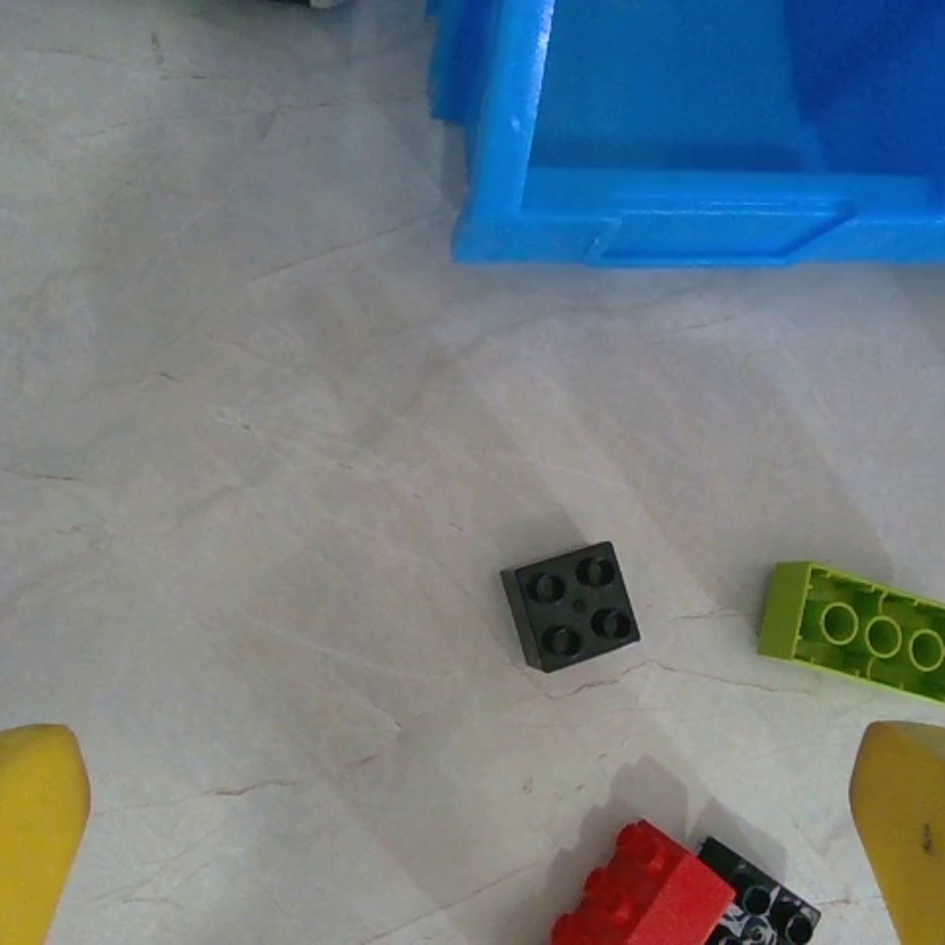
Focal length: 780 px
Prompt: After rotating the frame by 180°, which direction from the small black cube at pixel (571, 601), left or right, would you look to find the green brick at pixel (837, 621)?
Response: left

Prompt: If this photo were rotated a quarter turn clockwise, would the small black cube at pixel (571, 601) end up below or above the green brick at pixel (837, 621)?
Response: above

